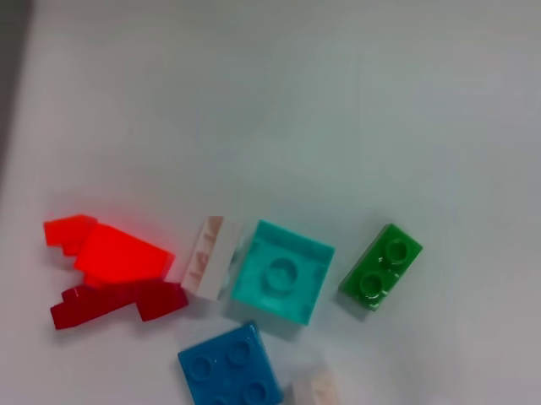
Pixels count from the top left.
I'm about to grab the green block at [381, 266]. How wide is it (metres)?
0.016 metres
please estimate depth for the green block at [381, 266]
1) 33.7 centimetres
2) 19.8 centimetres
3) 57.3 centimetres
2
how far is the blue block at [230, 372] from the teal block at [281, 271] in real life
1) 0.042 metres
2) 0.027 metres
1
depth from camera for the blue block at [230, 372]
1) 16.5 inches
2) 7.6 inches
2
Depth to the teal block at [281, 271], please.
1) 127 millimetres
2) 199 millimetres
2
